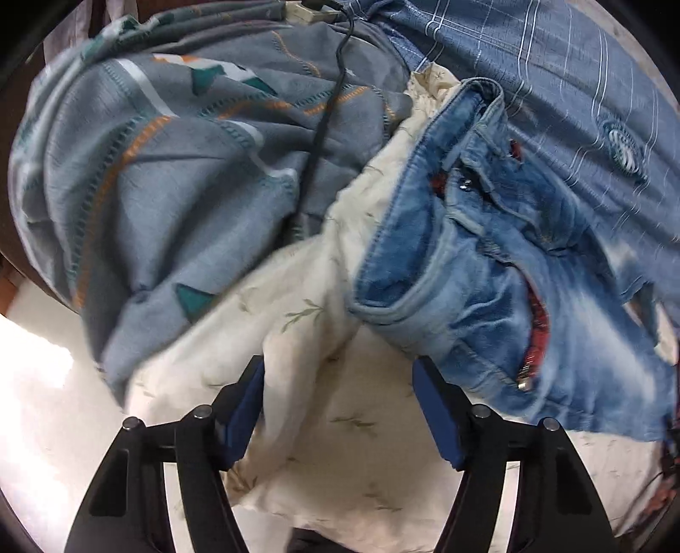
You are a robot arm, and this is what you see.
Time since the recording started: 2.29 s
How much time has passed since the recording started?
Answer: 2.29 seconds
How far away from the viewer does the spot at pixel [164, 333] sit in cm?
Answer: 10.4
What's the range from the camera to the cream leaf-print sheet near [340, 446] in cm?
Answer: 12.8
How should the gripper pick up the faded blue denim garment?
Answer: Pinch a thick fold of the denim firmly and lift slowly, keeping clear of the loose fabric around it.
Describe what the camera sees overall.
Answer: Several fabrics are heaped together, including a blue denim garment, a grey patterned cloth, a cream cloth with a leaf print and a blue striped fabric. A dark cable runs over the grey cloth, and two dark gripper fingers reach in from the bottom. A pale, shiny floor shows at the lower left.
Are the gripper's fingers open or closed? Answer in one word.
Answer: Open
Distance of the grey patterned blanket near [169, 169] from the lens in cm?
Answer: 9.2
